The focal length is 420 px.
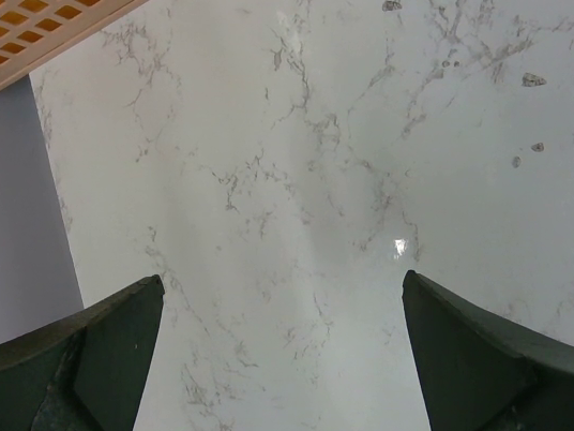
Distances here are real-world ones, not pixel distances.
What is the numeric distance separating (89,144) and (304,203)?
0.186 m

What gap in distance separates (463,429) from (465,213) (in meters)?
0.153

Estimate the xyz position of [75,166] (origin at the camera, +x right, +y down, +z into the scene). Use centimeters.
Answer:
(-17.1, -3.9, 33.9)

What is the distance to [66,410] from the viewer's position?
0.082m

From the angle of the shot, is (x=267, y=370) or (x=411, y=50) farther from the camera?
(x=267, y=370)

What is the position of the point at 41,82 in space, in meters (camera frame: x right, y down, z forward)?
(-0.203, -0.110, 0.347)

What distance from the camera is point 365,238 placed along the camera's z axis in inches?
9.92

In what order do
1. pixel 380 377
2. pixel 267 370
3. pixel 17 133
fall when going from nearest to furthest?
pixel 380 377 < pixel 267 370 < pixel 17 133

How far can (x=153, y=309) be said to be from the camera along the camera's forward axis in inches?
5.36

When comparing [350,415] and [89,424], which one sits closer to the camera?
[89,424]

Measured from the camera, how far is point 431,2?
0.753 feet

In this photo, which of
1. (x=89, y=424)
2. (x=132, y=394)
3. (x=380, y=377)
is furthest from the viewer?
(x=380, y=377)

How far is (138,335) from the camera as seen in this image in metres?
0.122

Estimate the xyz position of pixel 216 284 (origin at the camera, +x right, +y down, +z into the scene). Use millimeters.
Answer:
(-49, 49, 295)

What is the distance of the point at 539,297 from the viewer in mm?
218

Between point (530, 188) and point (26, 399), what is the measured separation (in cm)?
23.0

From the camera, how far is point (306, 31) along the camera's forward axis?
25.7cm

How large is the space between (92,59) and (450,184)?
27.6 cm

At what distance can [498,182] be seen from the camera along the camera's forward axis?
22.2 centimetres

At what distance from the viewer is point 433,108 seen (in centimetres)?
23.3

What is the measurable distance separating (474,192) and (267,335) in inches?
6.23

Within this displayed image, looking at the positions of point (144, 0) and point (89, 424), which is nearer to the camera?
point (89, 424)

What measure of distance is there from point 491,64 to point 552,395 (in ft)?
0.655
